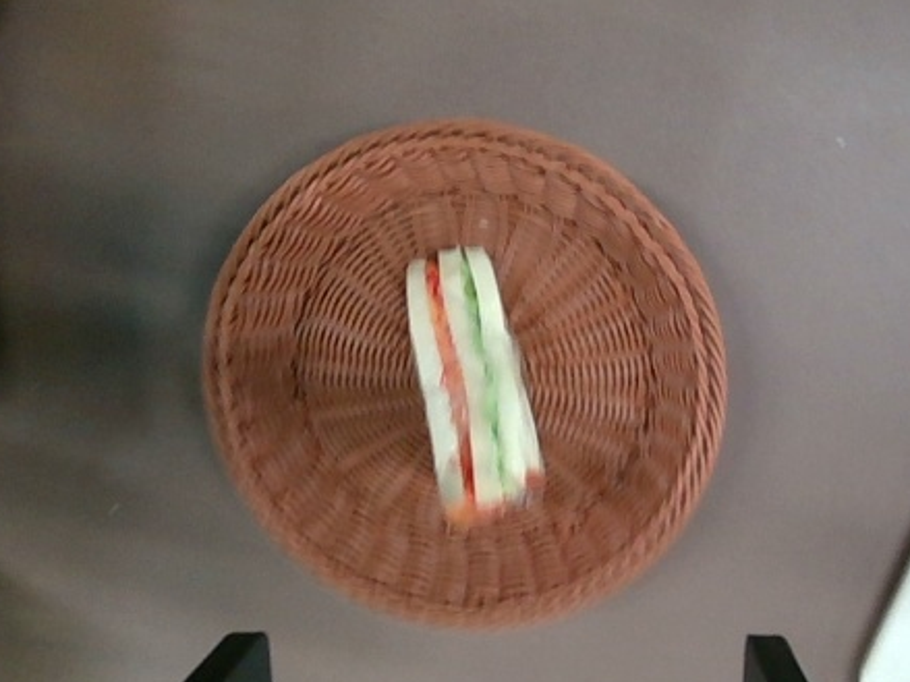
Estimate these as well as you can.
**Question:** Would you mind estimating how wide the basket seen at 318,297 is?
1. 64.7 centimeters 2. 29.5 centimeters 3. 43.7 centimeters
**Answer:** 2

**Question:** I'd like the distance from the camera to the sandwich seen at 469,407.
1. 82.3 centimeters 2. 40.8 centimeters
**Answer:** 2

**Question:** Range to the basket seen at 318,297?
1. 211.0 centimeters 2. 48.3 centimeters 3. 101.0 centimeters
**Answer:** 2

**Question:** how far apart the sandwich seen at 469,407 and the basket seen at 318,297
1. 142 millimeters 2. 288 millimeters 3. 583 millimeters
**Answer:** 1

